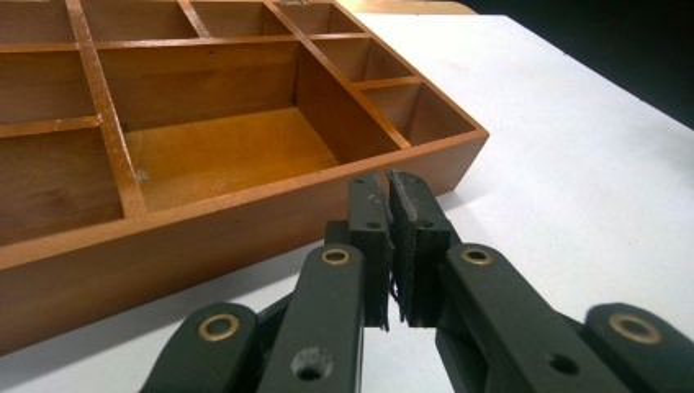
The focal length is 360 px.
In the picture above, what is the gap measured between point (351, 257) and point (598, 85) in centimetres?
54.0

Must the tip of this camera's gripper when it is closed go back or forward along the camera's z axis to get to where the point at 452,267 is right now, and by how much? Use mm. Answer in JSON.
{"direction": "back", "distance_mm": 41}

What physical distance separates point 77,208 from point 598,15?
1.234 meters

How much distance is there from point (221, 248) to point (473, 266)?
115 millimetres

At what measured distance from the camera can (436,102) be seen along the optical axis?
23.8 centimetres

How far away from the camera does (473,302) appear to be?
0.061 meters

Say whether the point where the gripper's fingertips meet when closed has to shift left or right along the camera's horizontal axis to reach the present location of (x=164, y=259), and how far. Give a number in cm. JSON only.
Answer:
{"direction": "left", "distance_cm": 8.1}

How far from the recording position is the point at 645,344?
53 mm

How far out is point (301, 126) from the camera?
0.846 ft

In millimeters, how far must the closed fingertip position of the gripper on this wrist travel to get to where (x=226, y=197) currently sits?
63

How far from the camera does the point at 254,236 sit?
15.9 centimetres

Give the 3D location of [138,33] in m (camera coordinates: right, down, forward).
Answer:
(-0.144, -0.113, 0.243)

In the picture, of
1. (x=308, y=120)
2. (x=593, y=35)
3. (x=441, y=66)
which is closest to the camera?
(x=308, y=120)

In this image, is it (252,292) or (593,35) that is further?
(593,35)

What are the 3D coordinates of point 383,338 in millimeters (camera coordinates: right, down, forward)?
(17, 67, 167)

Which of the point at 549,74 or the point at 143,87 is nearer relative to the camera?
the point at 143,87

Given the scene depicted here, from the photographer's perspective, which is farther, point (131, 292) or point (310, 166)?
point (310, 166)

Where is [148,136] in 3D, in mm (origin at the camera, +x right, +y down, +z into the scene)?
(-122, -37, 217)

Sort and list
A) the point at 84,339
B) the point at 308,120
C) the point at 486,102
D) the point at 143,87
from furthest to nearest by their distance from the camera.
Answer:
1. the point at 486,102
2. the point at 308,120
3. the point at 143,87
4. the point at 84,339

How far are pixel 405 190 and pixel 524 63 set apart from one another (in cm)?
46.2

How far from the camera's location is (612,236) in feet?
0.839

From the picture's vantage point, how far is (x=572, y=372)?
0.048 metres

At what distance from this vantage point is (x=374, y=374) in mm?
155

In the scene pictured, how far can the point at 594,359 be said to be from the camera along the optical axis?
0.158 feet

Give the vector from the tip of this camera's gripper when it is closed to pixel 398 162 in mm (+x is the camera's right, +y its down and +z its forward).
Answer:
(16, -19, 69)

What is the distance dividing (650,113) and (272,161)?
48.8 centimetres

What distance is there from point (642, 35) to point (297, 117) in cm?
106.0
